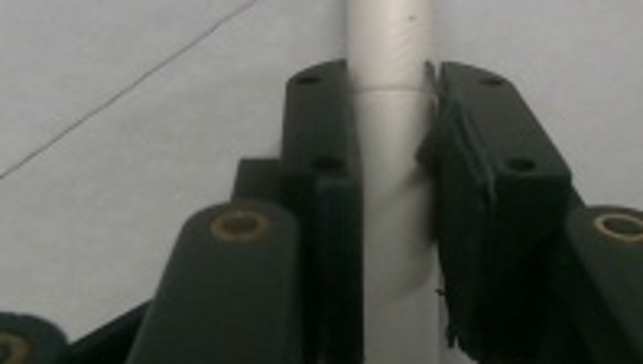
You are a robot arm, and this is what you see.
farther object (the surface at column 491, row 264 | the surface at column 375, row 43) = the surface at column 375, row 43
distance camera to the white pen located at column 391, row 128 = 9.4 cm
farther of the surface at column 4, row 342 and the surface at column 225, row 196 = the surface at column 225, row 196
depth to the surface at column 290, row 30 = 11.1 cm
